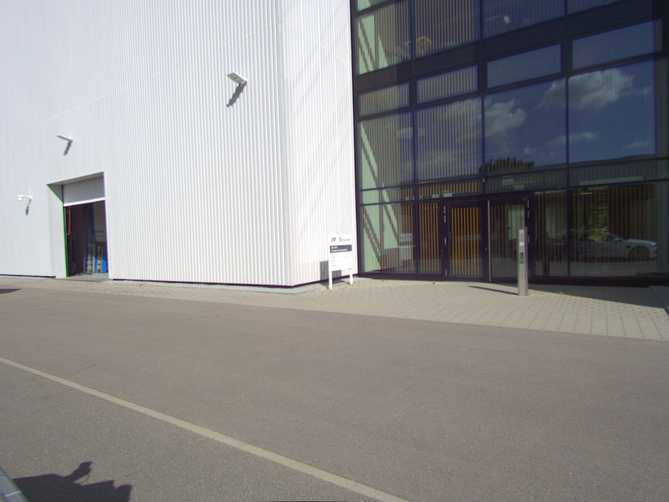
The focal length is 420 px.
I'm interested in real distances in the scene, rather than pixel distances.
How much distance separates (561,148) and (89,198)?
60.3ft

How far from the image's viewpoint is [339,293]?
1081 centimetres

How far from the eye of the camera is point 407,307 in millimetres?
8579

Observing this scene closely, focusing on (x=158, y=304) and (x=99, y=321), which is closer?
(x=99, y=321)

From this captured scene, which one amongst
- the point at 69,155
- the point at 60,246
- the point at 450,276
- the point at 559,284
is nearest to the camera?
the point at 559,284

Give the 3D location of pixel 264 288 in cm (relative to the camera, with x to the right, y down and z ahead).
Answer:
(-203, 106, 1195)

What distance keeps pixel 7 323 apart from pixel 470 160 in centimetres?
1248

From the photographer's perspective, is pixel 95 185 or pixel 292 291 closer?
pixel 292 291

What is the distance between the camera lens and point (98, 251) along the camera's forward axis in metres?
23.6

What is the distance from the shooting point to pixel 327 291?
11337mm

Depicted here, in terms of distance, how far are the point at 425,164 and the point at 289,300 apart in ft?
21.1

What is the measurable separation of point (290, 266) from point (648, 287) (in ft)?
29.0

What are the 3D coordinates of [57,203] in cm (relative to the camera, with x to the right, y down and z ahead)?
(-1329, -221, 1925)

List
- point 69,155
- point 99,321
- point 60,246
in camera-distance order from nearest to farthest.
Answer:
point 99,321
point 69,155
point 60,246

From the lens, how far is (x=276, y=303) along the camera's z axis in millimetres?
9582

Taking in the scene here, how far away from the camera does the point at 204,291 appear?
1221 centimetres

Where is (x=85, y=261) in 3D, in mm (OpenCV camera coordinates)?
(-14037, 567, 22769)

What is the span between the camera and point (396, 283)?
1312 cm

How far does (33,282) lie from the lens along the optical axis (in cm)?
1814

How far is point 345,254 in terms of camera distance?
1235 centimetres

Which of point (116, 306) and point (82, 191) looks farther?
point (82, 191)

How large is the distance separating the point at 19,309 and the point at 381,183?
40.9 feet

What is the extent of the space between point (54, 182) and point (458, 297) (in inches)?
727
